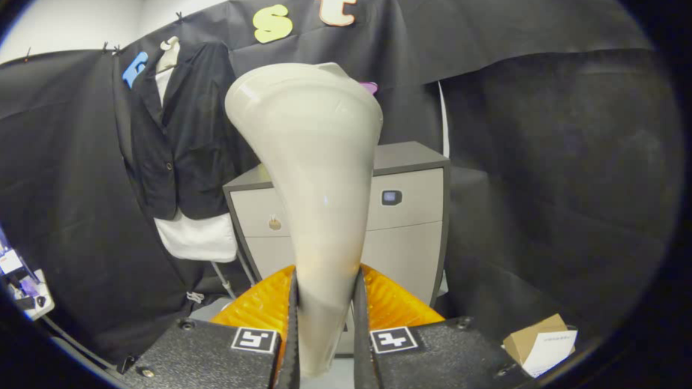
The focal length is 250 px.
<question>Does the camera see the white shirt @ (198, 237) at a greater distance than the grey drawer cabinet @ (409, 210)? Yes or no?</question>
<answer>Yes.</answer>
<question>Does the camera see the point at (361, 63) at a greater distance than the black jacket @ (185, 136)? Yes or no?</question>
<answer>Yes.</answer>
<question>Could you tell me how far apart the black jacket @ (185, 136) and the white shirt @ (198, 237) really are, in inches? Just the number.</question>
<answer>14.0</answer>
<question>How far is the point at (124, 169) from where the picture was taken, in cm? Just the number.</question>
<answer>105.7</answer>
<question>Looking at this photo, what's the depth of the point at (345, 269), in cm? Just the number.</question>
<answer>12.8</answer>
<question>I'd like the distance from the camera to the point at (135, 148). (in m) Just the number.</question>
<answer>0.591</answer>
